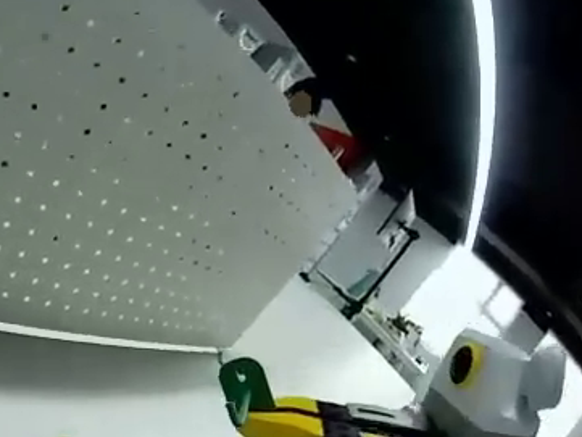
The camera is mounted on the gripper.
Q: So how far away from us is the white perforated mounting plate seen at column 33, row 160 in this picture? A rough figure will do. Answer in a sentence.
A: From where the picture was taken, the white perforated mounting plate seen at column 33, row 160 is about 213 mm away.
Q: So how far away from us is the green hook seen at column 245, row 386 in this picture? A rough figure will do. Answer in a sentence.
A: From where the picture was taken, the green hook seen at column 245, row 386 is about 158 mm away.
Q: So how far away from us is pixel column 191, row 153 in this picture? A rough figure will do. Answer in a sentence.
A: From where the picture was taken, pixel column 191, row 153 is about 321 mm away.
Q: So how far away from us is pixel column 8, row 255 in this picture? A rough figure will do. Answer in a sentence.
A: From where the picture was taken, pixel column 8, row 255 is about 229 mm away.
Q: So how far away from us is pixel column 419, row 320 in this picture? A rough figure will do. Answer in a sentence.
A: From where the picture was taken, pixel column 419, row 320 is about 4662 mm away.
Q: So how far away from us is pixel column 450, row 66 in this picture? A rough figure will do. Answer in a sentence.
A: From where the picture was taken, pixel column 450, row 66 is about 2530 mm away.
Q: Which has the larger distance to the camera, pixel column 455, row 262 or pixel column 36, row 392? Answer in a sentence.
A: Of pixel column 455, row 262 and pixel column 36, row 392, the one sitting further away is pixel column 455, row 262.
